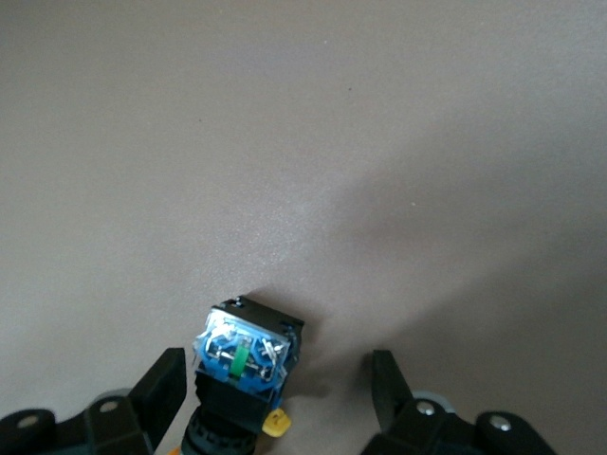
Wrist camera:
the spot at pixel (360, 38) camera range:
15.4 centimetres.
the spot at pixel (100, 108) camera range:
18.4 centimetres.
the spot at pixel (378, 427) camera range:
15.4 centimetres.
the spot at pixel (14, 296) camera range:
19.8 centimetres.
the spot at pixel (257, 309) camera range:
15.3 centimetres.
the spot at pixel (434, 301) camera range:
14.8 centimetres.
